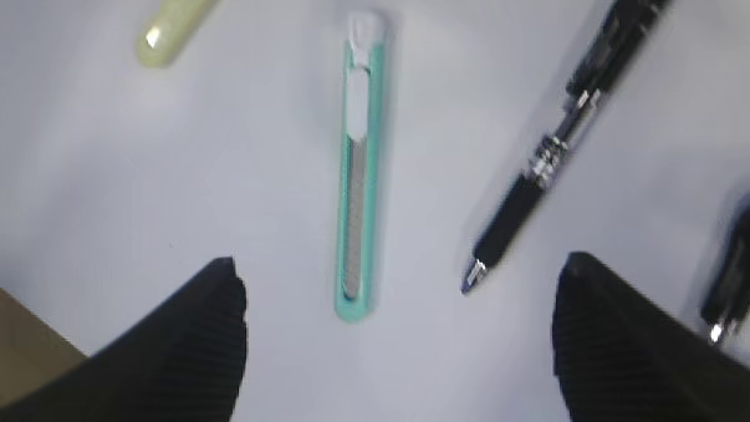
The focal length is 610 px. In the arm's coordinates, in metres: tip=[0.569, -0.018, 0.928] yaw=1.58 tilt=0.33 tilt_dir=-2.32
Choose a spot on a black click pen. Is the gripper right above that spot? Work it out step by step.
Black click pen: at (566, 136)
Where the gripper would land: (468, 141)
Offset right in the picture ≈ 0.038 m
Offset up in the picture ≈ 0.006 m
Picture right, in the arm's axes = (cos(yaw), sin(yaw)) = (cos(1.58), sin(1.58)) = (-0.009, 1.000)
Picture up, in the arm's axes = (-sin(yaw), cos(yaw)) = (-1.000, -0.009)
Move = offset right × picture right + offset up × picture up = 0.038 × (-0.009, 1.000) + 0.006 × (-1.000, -0.009) = (-0.006, 0.038) m
New position = tip + move = (0.569, -0.018) + (-0.006, 0.038) = (0.563, 0.020) m
Distance to move = √((-0.006)² + 0.038²) = 0.038 m
Lined up (within 0.02 m)? 0.038 ≥ 0.02, so no
